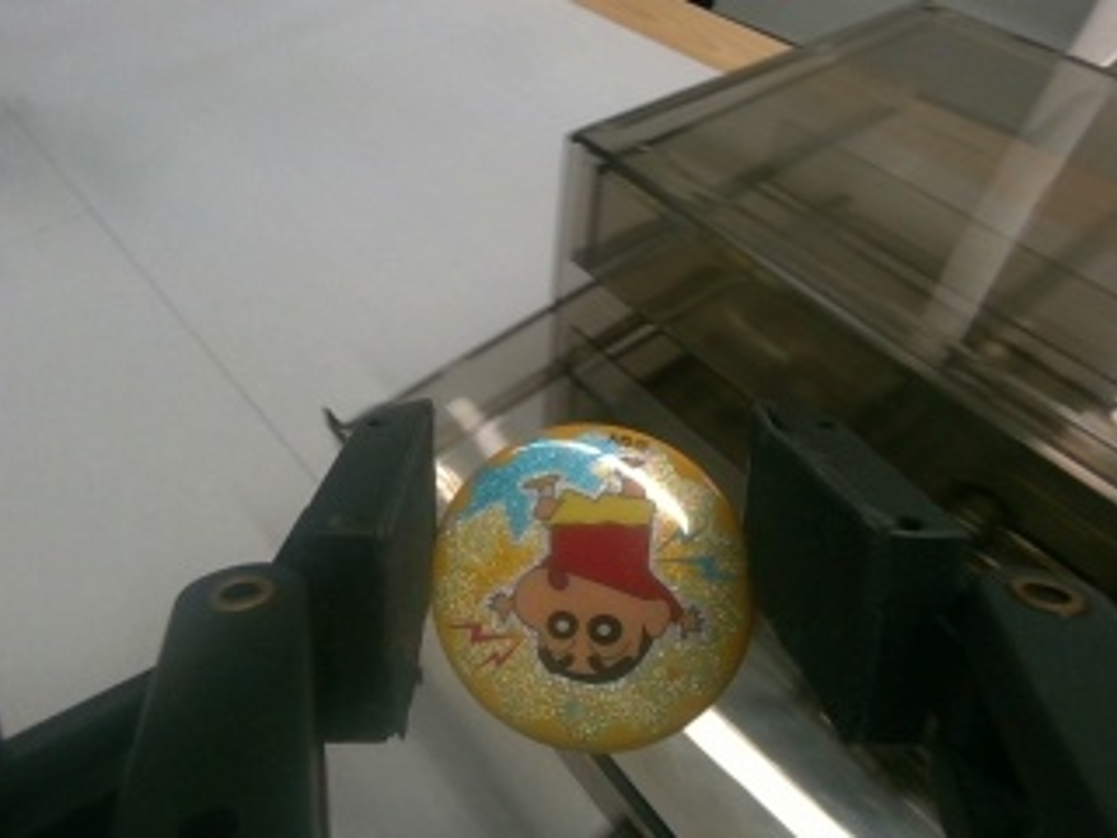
grip width for the round glittery yellow badge at (x=591, y=567) (millimetres) = 35
